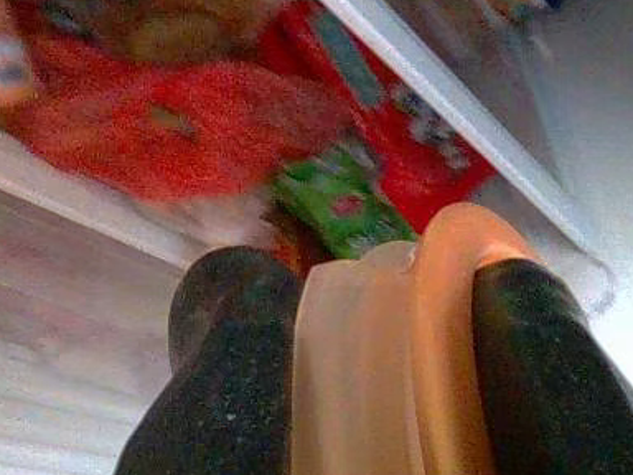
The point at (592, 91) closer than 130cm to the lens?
Yes.
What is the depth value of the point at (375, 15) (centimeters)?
30.4cm.
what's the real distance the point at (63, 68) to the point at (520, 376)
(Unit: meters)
0.366m.
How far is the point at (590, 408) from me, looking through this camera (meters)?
0.061m.
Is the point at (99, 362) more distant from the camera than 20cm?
Yes.
